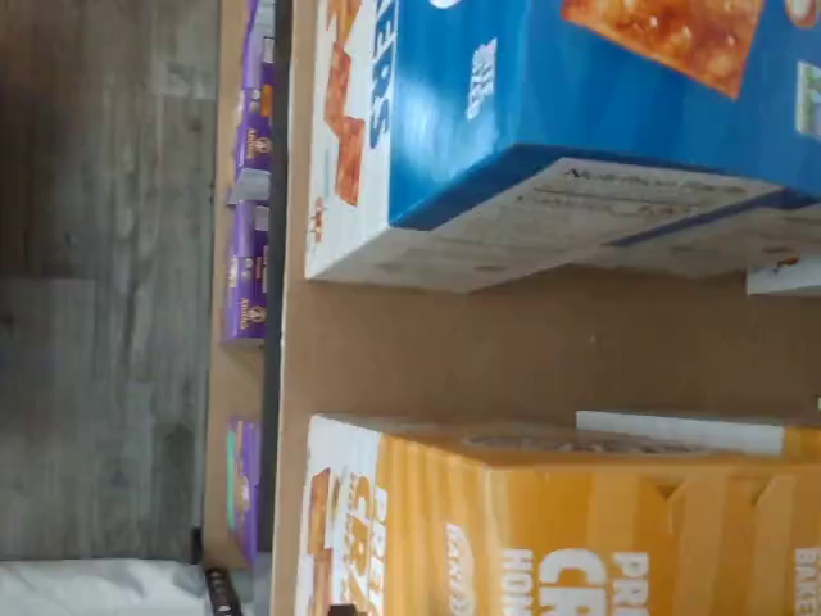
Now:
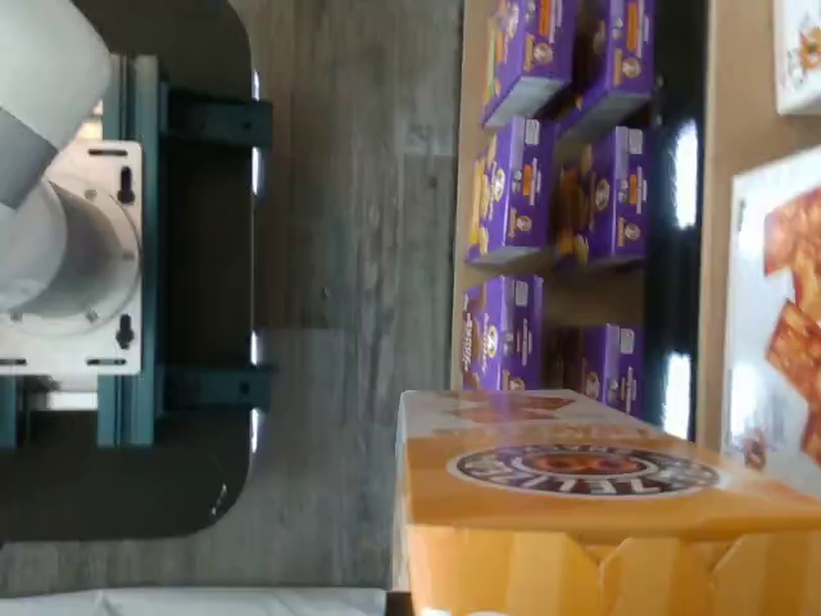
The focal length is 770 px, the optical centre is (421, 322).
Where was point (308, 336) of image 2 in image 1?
[50, 286]
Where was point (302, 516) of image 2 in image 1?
[43, 484]
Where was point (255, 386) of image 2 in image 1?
out of view
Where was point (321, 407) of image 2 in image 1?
[66, 363]
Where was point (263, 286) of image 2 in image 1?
out of view
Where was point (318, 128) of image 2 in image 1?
[64, 62]
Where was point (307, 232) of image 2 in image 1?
[50, 173]
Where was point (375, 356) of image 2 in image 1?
[130, 308]
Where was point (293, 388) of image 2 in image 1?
[32, 342]
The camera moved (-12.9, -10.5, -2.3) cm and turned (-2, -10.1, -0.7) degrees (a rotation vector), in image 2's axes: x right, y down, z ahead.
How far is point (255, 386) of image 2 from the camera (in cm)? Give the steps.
In image 1: out of view, so can't triangulate
Depth by eye ≈ 69.8 cm
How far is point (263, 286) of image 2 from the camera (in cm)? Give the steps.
In image 1: out of view, so can't triangulate
Depth by eye ≈ 105.5 cm
